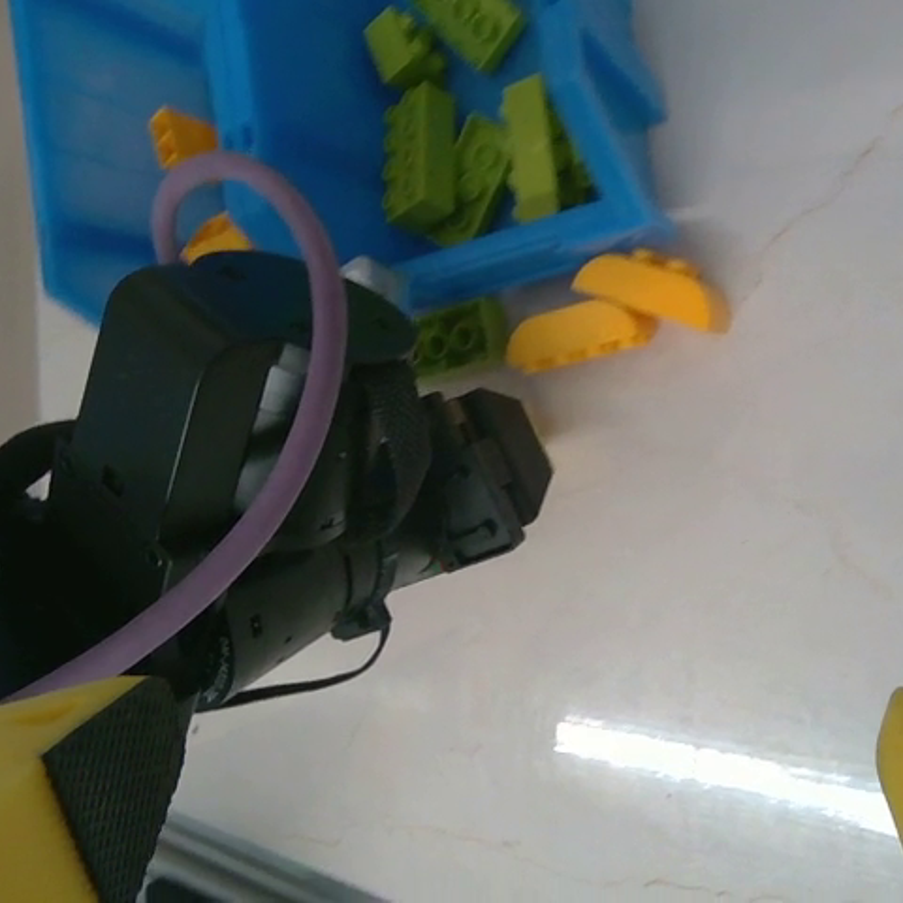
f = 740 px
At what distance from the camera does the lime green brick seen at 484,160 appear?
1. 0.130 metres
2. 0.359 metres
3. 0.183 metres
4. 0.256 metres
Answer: 2
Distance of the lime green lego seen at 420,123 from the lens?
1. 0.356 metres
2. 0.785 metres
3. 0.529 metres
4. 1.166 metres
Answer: 1
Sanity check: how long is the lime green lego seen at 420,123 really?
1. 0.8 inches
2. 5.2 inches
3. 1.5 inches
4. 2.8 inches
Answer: 4
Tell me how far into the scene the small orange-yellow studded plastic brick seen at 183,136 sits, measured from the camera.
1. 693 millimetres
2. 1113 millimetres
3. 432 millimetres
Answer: 3
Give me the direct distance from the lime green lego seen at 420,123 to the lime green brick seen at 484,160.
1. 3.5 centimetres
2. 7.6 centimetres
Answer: 1
